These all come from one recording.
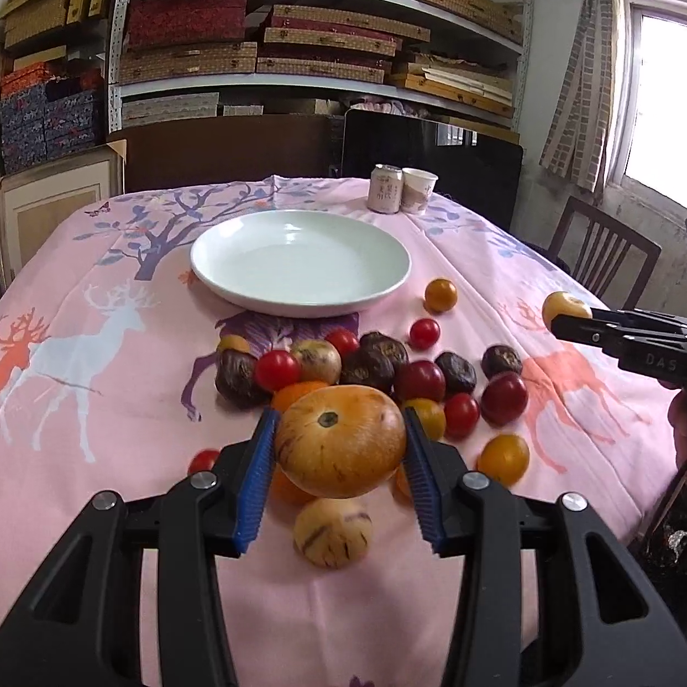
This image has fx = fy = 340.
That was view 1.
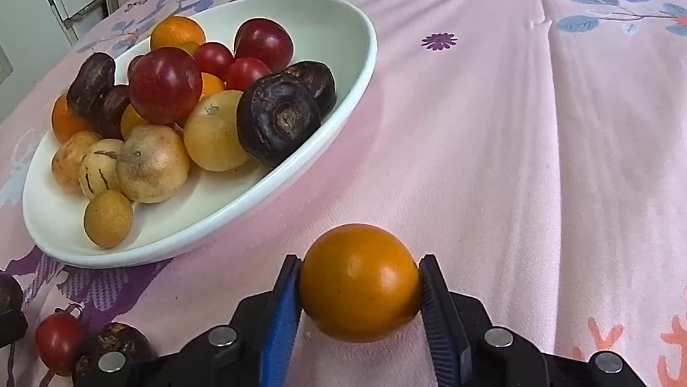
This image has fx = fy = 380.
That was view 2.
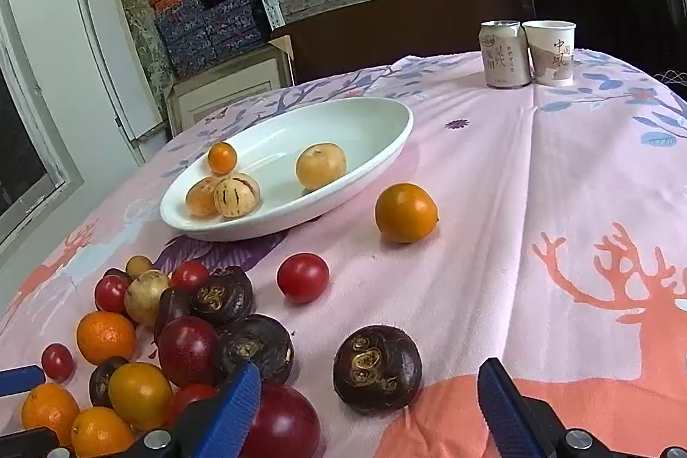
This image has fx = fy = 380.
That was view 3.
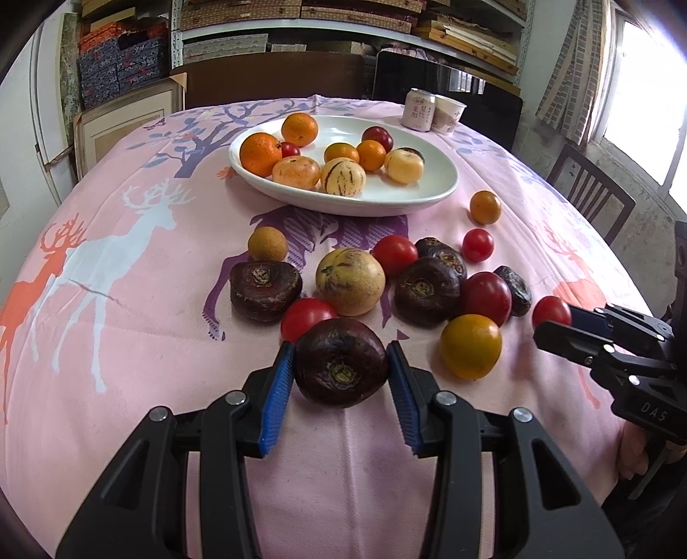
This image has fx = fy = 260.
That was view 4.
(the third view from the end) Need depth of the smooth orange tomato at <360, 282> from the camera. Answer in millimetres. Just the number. 100
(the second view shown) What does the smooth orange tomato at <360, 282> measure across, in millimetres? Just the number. 36
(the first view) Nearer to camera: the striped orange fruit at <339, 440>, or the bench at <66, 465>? striped orange fruit
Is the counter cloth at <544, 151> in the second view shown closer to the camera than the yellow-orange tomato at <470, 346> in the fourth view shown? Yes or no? No.
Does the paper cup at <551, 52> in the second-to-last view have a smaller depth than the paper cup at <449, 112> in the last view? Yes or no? Yes.
